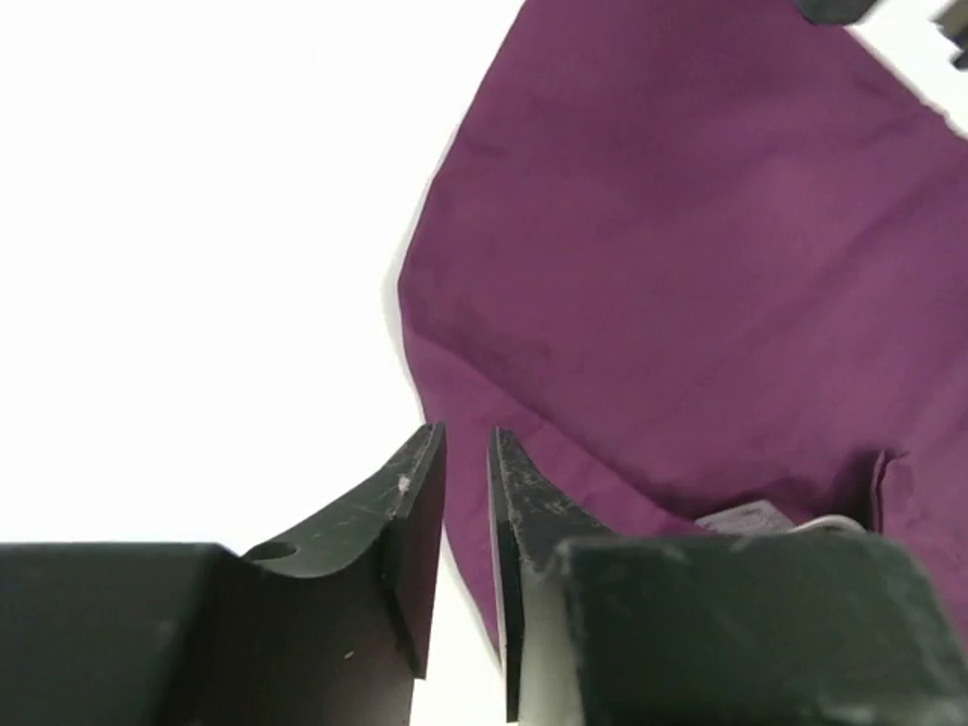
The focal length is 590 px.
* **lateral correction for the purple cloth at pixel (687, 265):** right
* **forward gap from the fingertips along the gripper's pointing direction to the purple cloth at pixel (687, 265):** 13 centimeters
